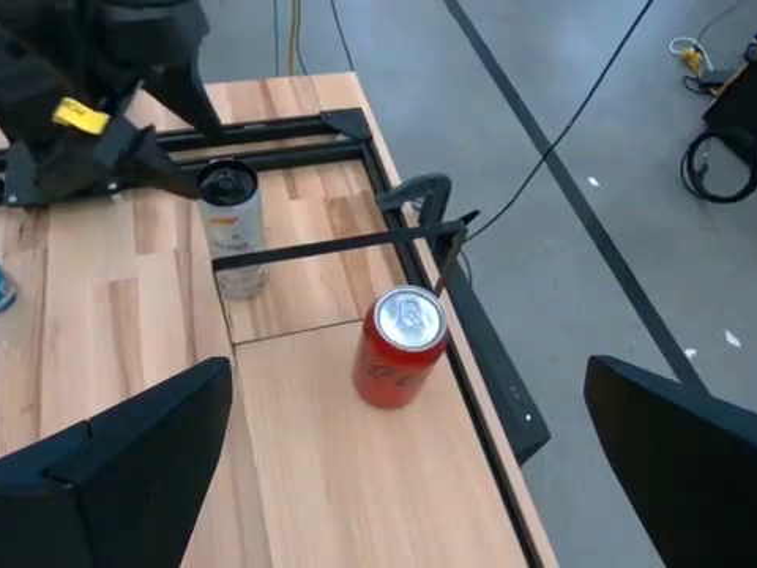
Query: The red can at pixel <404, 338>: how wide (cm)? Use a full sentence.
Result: For the red can at pixel <404, 338>, the width is 6.1 cm.
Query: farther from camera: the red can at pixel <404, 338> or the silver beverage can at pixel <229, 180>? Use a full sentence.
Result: Comparing the red can at pixel <404, 338> with the silver beverage can at pixel <229, 180>, the object at greater depth is the silver beverage can.
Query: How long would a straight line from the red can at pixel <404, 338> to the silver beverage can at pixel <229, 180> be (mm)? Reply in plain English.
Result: Straight-line distance, the red can at pixel <404, 338> to the silver beverage can at pixel <229, 180>: 211 mm.
